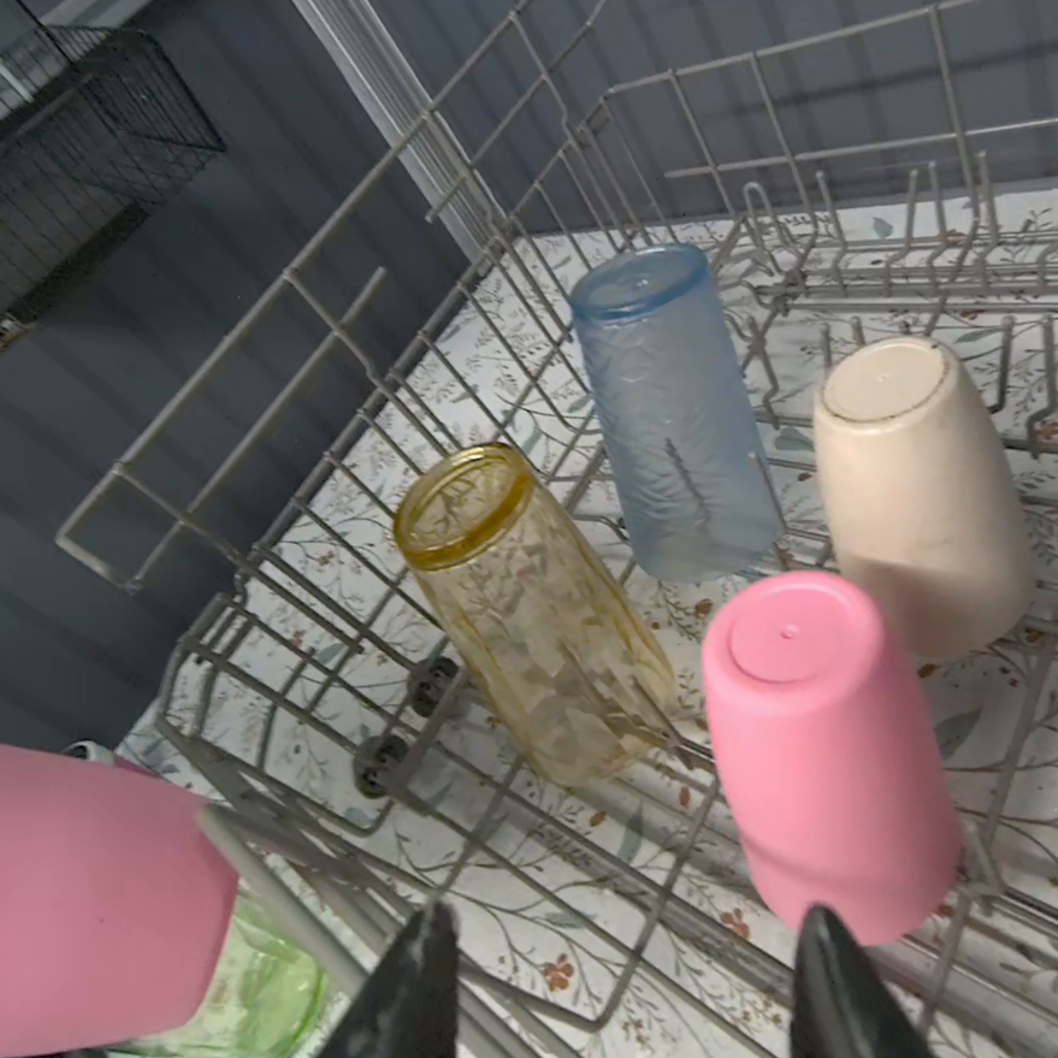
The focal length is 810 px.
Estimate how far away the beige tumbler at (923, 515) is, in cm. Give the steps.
True span ~ 12.1 cm
Opposite edges: (870, 345), (966, 652)
Apparent span = sqrt((966 - 870)**2 + (652 - 345)**2) = 322 px
Distance = focal length * true span / apparent span = 810 * 12.1 / 322 = 30.4 cm
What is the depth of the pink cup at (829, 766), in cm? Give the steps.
True span ~ 12.2 cm
Opposite edges: (777, 577), (879, 943)
Apparent span = sqrt((879 - 777)**2 + (943 - 577)**2) = 380 px
Distance = focal length * true span / apparent span = 810 * 12.2 / 380 = 26.0 cm
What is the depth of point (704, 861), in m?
0.374
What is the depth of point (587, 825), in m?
0.414
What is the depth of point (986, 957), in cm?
30.0
